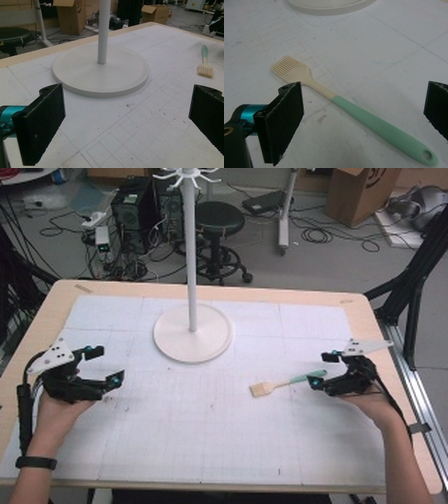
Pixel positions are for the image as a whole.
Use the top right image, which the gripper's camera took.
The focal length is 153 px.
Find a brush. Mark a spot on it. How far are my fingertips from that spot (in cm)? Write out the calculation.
Where the fingertips would meet: pixel (359, 92), depth ~ 11.2 cm
Brush: pixel (357, 115), depth ~ 14.9 cm
Forward = object depth - fingertip depth = 14.9 - 11.2 = 3.7 cm
Right of the fingertips ~ 0.1 cm
Down from the fingertips ~ 2.5 cm
Distance = sqrt(forward**2 + right**2 + down**2) = sqrt(3.7**2 + 0.1**2 + 2.5**2) = 4.5 cm
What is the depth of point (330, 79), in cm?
18.1
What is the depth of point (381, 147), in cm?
13.1
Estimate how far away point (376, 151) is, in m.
0.129
